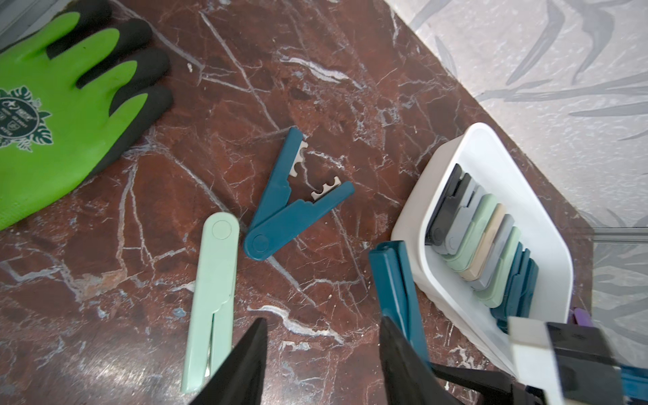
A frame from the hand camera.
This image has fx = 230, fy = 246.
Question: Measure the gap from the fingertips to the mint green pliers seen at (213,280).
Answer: 145 millimetres

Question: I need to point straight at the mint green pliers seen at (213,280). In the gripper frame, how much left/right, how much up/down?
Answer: 97 millimetres left, then 62 millimetres down

